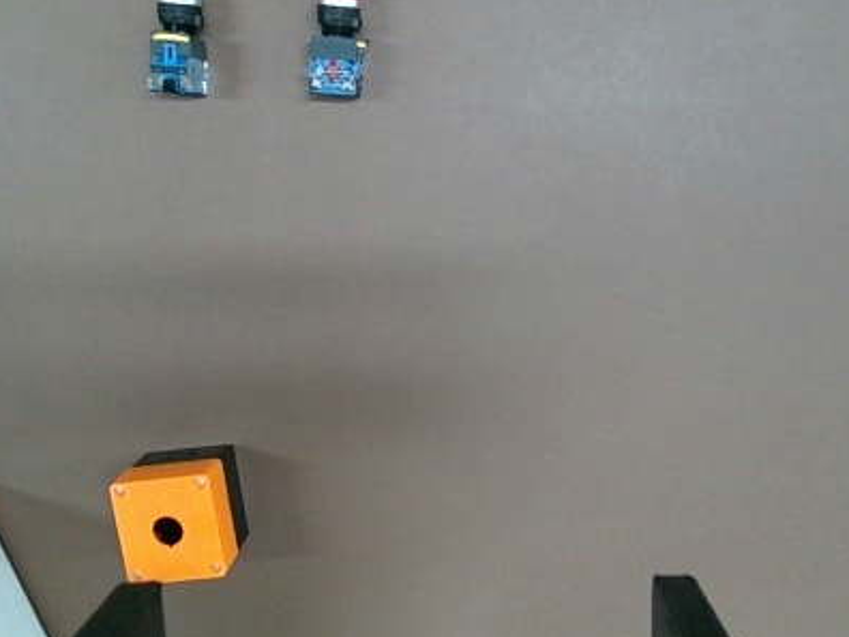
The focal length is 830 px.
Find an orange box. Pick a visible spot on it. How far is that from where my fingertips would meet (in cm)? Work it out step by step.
Where the fingertips would meet: at (409, 592), depth ≈ 16.4 cm
Orange box: at (174, 502), depth ≈ 58.3 cm
Ahead = object depth − fingertip depth = 58.3 − 16.4 = 41.9 cm
Right of the fingertips ≈ -19.3 cm
Down from the fingertips ≈ 9.0 cm
Total distance = √(ahead² + right² + down²) = √(41.9² + (-19.3)² + 9.0²) = 47.0 cm
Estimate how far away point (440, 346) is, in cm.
62.6
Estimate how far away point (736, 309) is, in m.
0.62
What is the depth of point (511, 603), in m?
0.66
